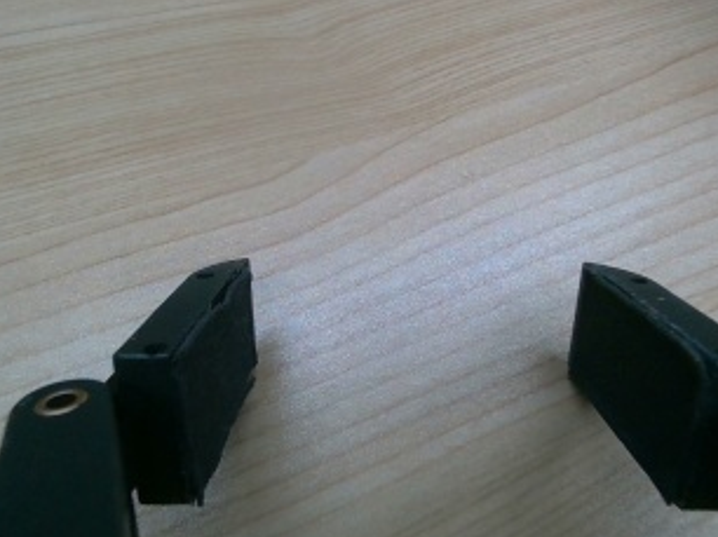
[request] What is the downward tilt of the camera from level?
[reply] 61°
